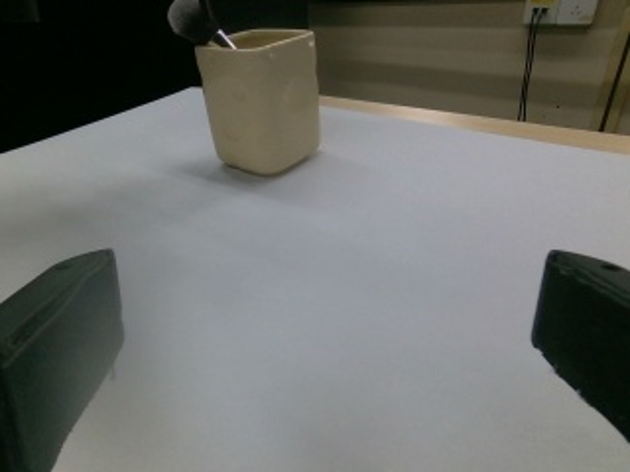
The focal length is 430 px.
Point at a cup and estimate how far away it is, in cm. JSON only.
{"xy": [260, 101], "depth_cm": 33.6}
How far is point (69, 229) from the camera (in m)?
0.342
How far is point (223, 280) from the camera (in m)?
0.266
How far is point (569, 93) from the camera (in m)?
1.257
